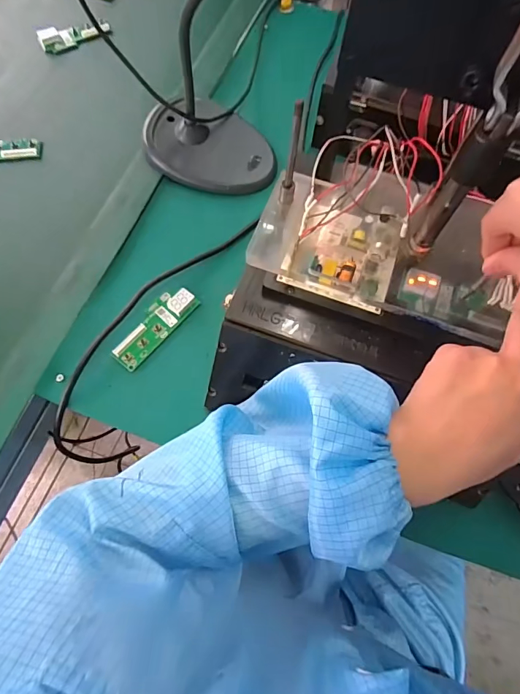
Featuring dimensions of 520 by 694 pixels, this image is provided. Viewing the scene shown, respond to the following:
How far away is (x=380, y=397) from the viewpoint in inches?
9.42

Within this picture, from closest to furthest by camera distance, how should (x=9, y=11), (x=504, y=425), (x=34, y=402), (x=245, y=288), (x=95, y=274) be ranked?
1. (x=504, y=425)
2. (x=245, y=288)
3. (x=34, y=402)
4. (x=95, y=274)
5. (x=9, y=11)

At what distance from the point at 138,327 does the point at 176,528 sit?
0.729ft

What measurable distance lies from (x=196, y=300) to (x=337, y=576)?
367 mm

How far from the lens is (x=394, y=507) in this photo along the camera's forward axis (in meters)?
0.219

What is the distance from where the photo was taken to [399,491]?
222 millimetres

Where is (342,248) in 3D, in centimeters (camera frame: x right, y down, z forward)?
(7.0, -8.5, 35.2)

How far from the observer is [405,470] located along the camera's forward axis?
23.4cm

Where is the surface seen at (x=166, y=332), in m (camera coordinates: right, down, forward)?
(-0.095, -0.015, 0.418)

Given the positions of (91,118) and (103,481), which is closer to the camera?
(103,481)

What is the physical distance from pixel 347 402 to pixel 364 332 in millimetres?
126

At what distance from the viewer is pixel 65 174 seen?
1.617 feet

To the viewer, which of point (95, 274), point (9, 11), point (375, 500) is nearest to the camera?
point (375, 500)

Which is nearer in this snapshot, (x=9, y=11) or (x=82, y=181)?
(x=82, y=181)

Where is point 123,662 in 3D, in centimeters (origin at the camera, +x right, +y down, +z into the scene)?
(-6.6, 15.1, 19.7)

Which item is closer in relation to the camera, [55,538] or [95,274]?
[55,538]

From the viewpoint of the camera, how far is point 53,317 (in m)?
0.422

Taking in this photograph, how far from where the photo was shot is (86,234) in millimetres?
454

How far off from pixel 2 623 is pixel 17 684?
35 mm

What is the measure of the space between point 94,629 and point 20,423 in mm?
245

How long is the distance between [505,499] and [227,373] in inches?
10.65

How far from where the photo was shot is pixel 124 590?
0.221 m

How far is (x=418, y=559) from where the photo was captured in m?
0.534
